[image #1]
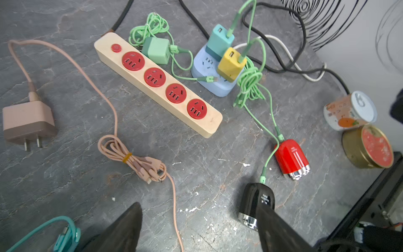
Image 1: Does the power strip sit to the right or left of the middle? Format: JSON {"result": "left"}
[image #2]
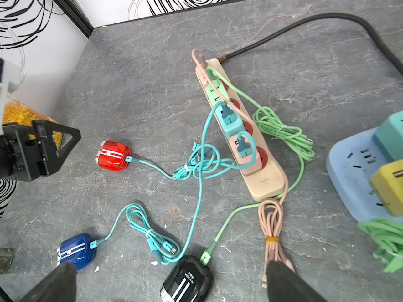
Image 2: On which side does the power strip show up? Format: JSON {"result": "right"}
